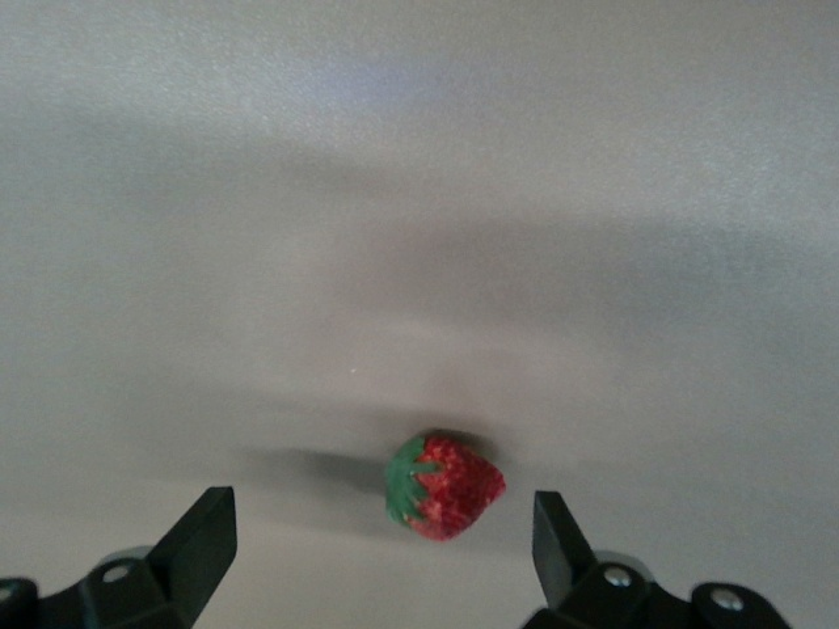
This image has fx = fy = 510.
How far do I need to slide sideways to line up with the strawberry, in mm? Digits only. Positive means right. 16
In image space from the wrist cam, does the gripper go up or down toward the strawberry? up
